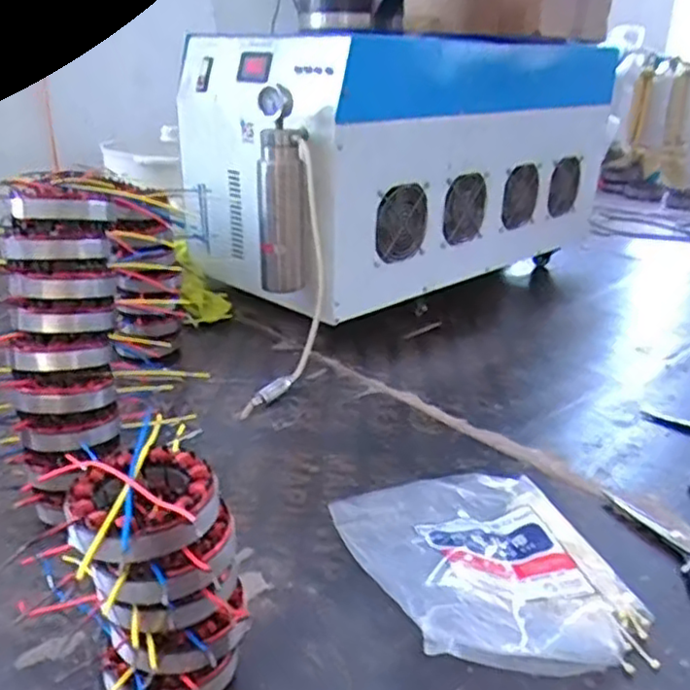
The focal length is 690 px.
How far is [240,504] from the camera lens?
0.664 meters

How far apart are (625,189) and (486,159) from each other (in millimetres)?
1213

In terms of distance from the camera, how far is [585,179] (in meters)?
1.384

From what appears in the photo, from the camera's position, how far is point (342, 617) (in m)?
0.532

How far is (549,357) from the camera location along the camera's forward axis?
102.1 cm

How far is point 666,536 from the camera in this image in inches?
24.47

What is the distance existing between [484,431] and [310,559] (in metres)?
0.289

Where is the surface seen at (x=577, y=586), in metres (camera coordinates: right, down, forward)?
(0.181, 0.188, 0.540)

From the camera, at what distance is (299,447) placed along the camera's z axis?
76.4 cm

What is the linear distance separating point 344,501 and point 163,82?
1197mm

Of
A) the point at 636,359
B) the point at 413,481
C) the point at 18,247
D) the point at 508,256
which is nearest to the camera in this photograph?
the point at 18,247

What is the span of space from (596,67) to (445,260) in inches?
17.10

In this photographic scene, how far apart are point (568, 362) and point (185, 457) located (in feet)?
2.334

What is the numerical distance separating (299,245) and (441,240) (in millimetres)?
271

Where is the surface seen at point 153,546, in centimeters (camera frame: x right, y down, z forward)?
(-10.6, 11.1, 38.2)

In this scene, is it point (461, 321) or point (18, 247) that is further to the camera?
point (461, 321)

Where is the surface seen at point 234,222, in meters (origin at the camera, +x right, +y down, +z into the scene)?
(-0.172, -0.192, 1.080)

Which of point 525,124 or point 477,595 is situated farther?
point 525,124

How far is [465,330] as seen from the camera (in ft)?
3.705

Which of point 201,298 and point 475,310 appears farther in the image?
point 475,310

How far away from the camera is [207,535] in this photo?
418 millimetres

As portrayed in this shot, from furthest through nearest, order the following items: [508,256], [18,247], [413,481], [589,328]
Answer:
[508,256]
[589,328]
[413,481]
[18,247]

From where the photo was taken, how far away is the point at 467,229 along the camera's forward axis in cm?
113.4
